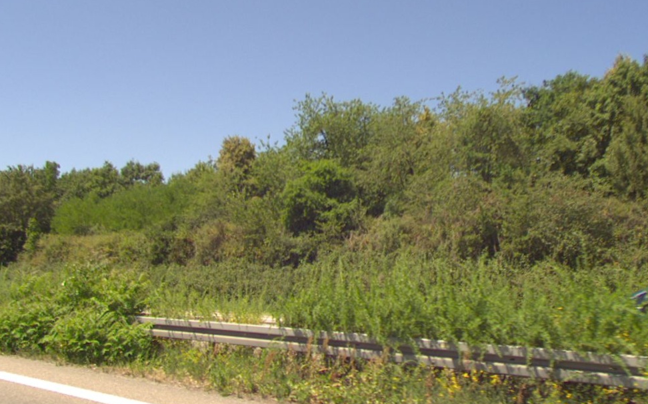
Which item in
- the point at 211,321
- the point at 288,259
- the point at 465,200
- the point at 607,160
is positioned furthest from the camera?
the point at 288,259

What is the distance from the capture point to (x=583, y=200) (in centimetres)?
3036

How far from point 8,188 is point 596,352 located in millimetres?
69021

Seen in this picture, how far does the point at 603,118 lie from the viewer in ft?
106

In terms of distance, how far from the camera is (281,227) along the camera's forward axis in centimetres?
4065

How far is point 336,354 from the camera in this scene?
820cm

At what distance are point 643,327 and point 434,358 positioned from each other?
2151 millimetres

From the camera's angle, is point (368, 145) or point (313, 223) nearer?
point (313, 223)

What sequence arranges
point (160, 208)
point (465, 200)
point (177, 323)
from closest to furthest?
point (177, 323), point (465, 200), point (160, 208)

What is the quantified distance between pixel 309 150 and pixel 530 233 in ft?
60.9

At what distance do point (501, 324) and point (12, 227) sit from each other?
218 feet

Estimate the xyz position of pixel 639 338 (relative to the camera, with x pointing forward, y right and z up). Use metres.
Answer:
(6.31, 2.96, -1.26)

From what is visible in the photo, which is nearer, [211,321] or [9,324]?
[211,321]

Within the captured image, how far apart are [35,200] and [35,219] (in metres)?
2.53

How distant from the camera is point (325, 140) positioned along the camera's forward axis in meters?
45.9

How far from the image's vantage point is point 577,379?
6.37 m

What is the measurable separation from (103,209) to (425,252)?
40127 mm

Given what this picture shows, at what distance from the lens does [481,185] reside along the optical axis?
33.6 metres

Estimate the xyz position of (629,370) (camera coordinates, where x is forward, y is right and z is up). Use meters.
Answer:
(6.19, 2.83, -1.52)

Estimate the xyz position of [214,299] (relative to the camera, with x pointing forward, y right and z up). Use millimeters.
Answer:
(10130, -1695, -1470)

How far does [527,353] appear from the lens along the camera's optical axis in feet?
22.1

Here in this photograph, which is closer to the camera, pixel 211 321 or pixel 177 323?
pixel 177 323

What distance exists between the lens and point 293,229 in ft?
134
